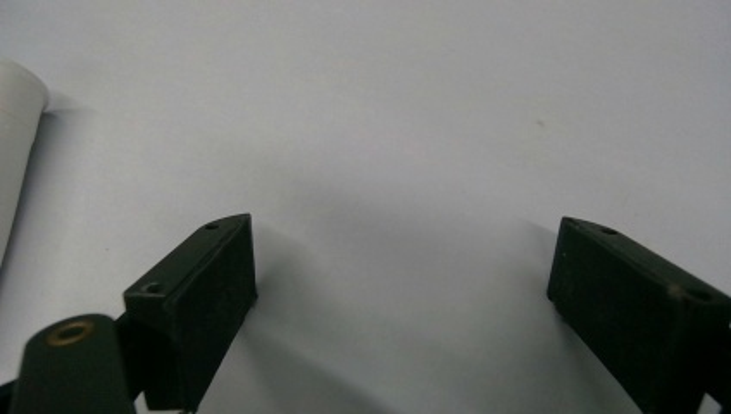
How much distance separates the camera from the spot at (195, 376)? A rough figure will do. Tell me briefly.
About 0.06 m.
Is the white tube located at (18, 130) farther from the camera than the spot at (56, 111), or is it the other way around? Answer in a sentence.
I'd go with the spot at (56, 111).
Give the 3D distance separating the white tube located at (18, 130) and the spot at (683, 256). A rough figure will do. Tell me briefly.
About 0.20 m.
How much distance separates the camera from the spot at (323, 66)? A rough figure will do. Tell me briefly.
About 0.14 m from the camera.
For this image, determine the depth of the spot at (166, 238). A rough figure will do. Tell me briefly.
Looks like 0.11 m.
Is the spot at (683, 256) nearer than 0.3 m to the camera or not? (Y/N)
Y
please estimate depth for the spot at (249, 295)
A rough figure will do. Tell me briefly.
0.09 m or so.
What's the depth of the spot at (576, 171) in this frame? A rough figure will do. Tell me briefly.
Around 0.12 m.
